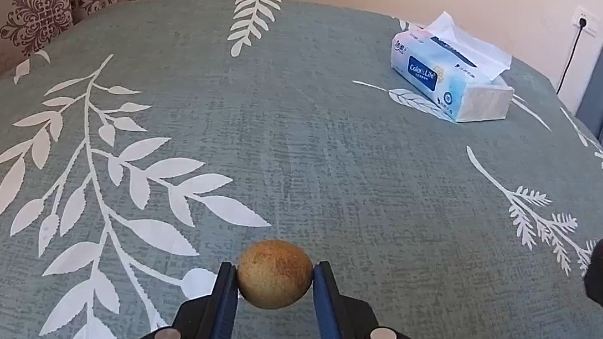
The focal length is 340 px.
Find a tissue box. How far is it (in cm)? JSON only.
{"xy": [424, 60], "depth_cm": 31.2}
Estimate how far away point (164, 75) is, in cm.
30.2
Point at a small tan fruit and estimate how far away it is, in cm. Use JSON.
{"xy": [273, 268], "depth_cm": 11.3}
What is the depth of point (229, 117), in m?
0.259
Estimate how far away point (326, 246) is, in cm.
18.3
